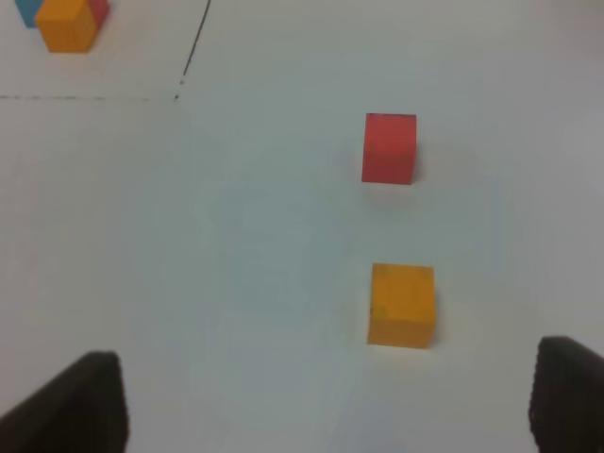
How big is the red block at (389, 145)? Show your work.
Actual span ≈ 5.3 cm
Edge pixels: (387, 182), (392, 114)
Span in pixels = sqrt((392 - 387)^2 + (182 - 114)^2) = 68 px
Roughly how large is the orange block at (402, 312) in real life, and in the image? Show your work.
Actual span ≈ 5.2 cm
Edge pixels: (400, 347), (406, 266)
Span in pixels = sqrt((406 - 400)^2 + (347 - 266)^2) = 81 px
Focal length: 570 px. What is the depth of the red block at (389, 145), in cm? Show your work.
Depth = focal length * actual span / span in pixels = 570 * 5.3 / 68 = 44.4 cm
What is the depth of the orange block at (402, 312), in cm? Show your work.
Depth = focal length * actual span / span in pixels = 570 * 5.2 / 81 = 36.6 cm
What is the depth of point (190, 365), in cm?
36.8
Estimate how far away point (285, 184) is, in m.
0.467
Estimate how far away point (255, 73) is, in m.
0.556
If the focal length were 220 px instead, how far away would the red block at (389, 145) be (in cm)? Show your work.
Depth = focal length * actual span / span in pixels = 220 * 5.3 / 68 = 17.1 cm
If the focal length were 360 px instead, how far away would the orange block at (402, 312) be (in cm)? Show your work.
Depth = focal length * actual span / span in pixels = 360 * 5.2 / 81 = 23.1 cm
